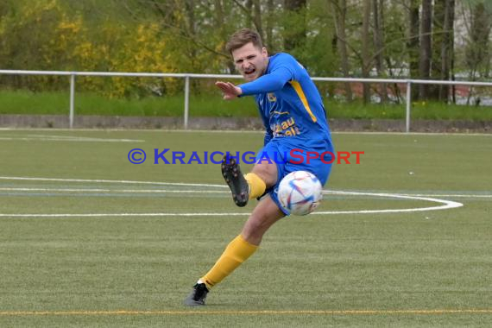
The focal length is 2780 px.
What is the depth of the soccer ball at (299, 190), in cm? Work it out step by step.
Endpoints: (276, 192), (322, 192)
Physical span ~ 26.9 cm
Span in pixels = 322 - 276 = 46 px
Depth = focal length * physical span / span in pixels = 2780 * 26.9 / 46 = 1625.7 cm
